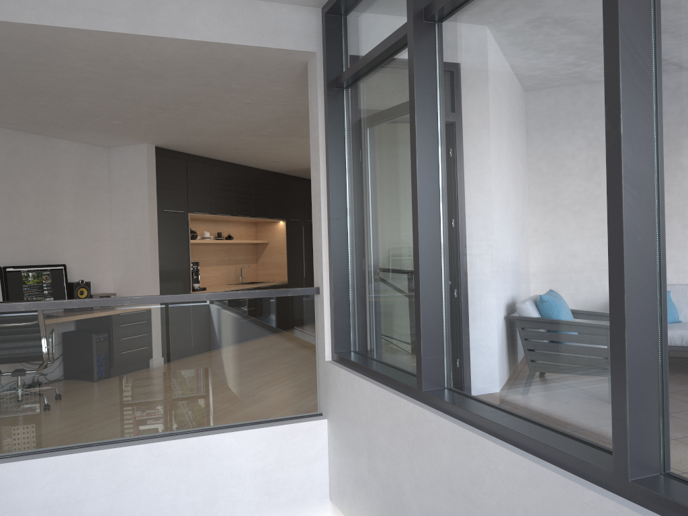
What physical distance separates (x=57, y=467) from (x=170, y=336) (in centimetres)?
97

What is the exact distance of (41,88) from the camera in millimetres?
4719

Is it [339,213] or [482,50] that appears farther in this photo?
[339,213]

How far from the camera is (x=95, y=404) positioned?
3.64m

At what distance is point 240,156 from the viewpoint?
8360mm

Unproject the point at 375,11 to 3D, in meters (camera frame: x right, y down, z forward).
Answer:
(0.19, -1.47, 3.55)

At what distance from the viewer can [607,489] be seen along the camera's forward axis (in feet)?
5.94

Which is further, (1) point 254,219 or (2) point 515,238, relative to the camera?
(1) point 254,219

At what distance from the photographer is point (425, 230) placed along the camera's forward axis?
2.89 metres

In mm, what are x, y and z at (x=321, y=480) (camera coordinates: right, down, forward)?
(-153, 1519, 4063)

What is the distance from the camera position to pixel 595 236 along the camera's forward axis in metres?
1.99

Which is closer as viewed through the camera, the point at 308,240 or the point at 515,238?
the point at 515,238

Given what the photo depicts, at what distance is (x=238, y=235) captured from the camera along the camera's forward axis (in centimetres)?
997

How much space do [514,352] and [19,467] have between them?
285cm

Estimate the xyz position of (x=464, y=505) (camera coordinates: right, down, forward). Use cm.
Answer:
(50, 103, 248)

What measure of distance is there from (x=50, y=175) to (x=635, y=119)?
6392 mm

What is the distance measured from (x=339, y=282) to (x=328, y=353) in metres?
0.49

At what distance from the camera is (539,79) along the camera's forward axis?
2222mm

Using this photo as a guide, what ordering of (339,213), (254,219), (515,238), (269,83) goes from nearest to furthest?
(515,238) → (339,213) → (269,83) → (254,219)

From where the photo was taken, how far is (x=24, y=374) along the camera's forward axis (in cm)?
350

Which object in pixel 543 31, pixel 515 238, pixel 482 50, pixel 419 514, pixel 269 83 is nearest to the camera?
pixel 543 31

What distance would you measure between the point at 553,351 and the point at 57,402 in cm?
289

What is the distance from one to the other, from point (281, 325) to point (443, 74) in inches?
79.3
